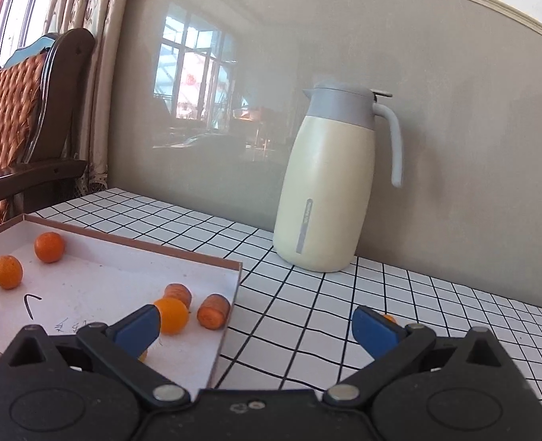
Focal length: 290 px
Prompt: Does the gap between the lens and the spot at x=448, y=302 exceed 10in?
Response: yes

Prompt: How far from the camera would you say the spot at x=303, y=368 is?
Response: The camera is separated from the spot at x=303, y=368 by 9.7in.

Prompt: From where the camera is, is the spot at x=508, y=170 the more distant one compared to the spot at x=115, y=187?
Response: no

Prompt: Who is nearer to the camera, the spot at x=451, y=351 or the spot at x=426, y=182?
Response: Of the spot at x=451, y=351 and the spot at x=426, y=182, the one in front from the camera's view is the spot at x=451, y=351.

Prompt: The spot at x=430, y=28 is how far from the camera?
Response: In camera coordinates, the spot at x=430, y=28 has a depth of 15.9in.

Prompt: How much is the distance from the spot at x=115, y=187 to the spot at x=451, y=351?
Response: From the spot at x=115, y=187 to the spot at x=451, y=351 it is 31.3in.

